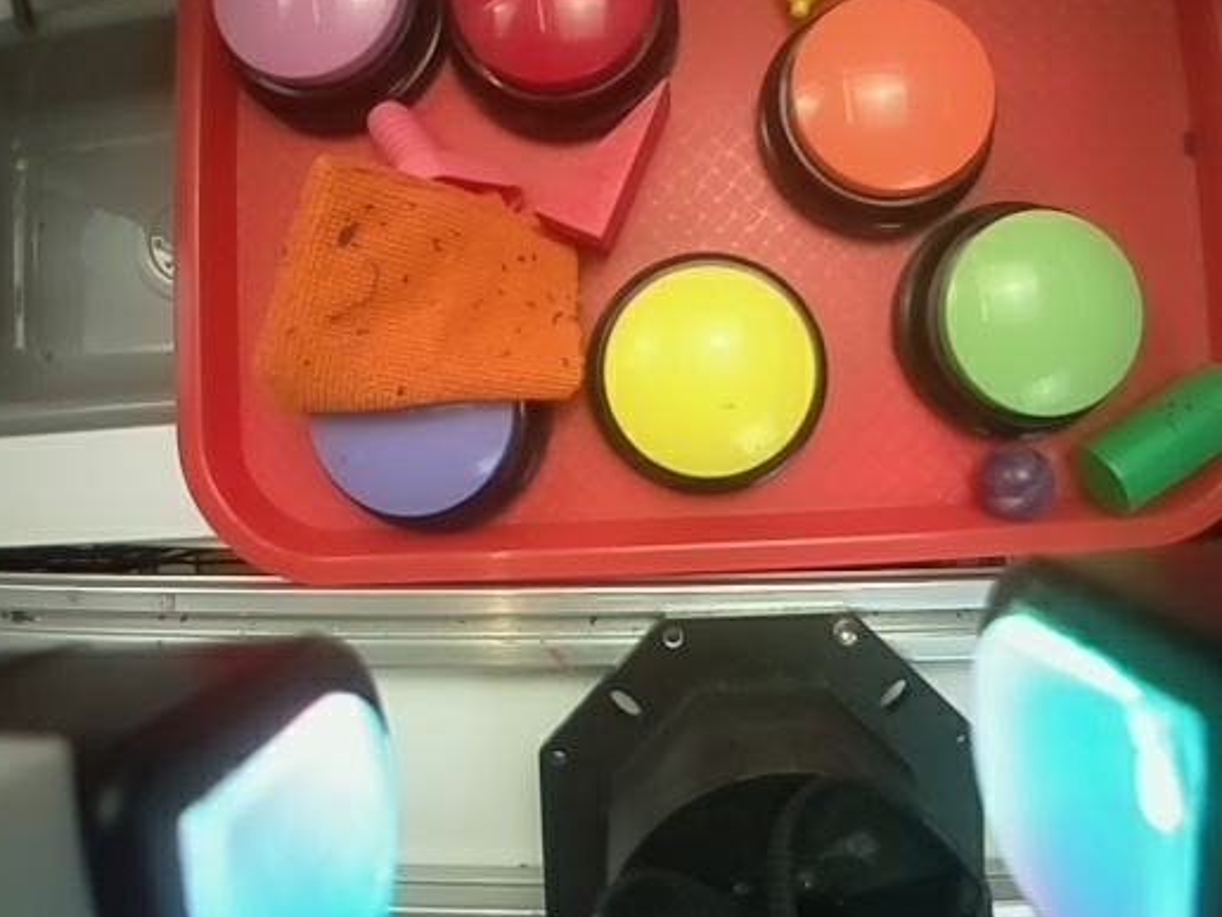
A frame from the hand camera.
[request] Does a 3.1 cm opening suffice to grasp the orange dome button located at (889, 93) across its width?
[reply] no
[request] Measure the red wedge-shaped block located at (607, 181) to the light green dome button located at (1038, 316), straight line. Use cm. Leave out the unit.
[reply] 16.2
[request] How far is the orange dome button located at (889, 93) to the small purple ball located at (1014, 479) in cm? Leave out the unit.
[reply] 14.7
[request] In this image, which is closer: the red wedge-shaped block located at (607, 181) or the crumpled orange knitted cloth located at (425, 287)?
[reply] crumpled orange knitted cloth
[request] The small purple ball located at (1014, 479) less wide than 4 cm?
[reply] yes
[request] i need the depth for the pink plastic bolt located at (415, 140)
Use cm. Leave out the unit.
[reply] 29.7
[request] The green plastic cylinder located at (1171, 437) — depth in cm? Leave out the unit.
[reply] 28.1
